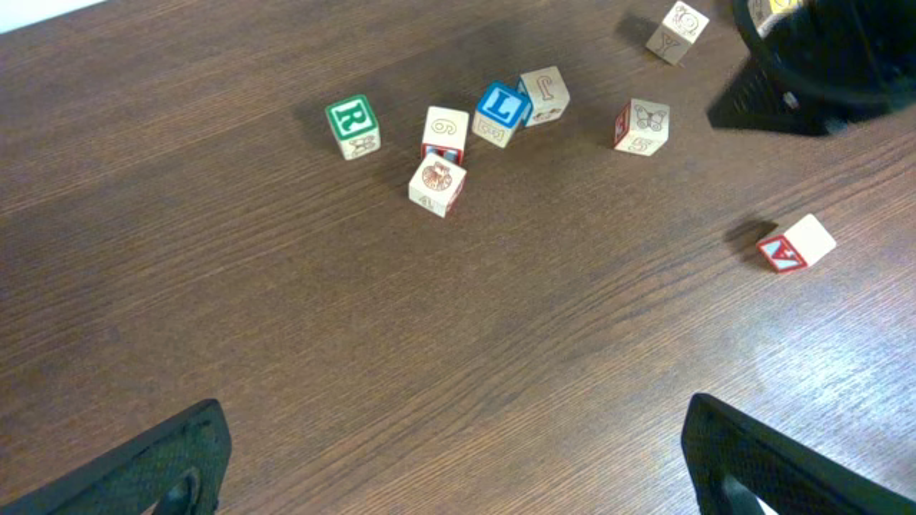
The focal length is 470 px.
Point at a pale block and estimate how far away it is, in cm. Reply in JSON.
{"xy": [437, 183], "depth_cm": 32.2}
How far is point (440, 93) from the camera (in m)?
0.375
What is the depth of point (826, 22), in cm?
21.2
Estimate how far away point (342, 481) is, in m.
0.299
